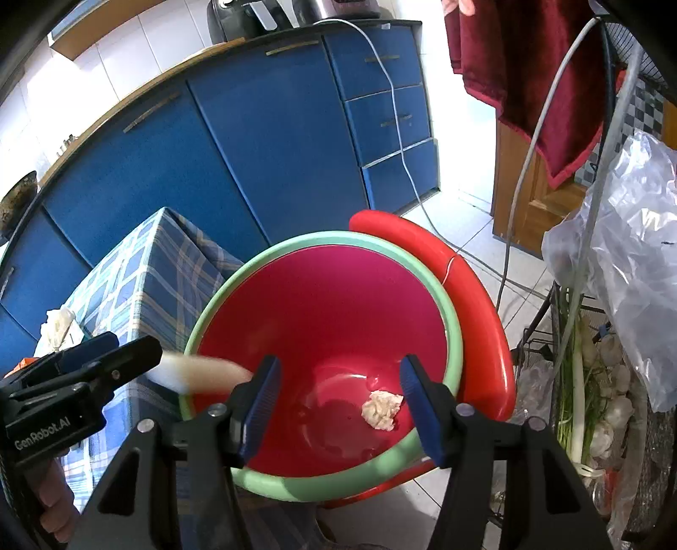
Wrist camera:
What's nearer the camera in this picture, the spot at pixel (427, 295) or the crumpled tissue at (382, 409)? The spot at pixel (427, 295) is closer.
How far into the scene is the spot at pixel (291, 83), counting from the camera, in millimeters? Around 497 mm.
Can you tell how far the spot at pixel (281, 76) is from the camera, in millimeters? Roughly 471 mm from the viewpoint.
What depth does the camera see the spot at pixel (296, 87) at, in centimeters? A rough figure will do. Roughly 51 cm from the viewpoint.
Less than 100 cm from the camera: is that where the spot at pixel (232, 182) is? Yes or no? Yes.
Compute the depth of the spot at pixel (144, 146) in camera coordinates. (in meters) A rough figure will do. About 0.39 m from the camera.
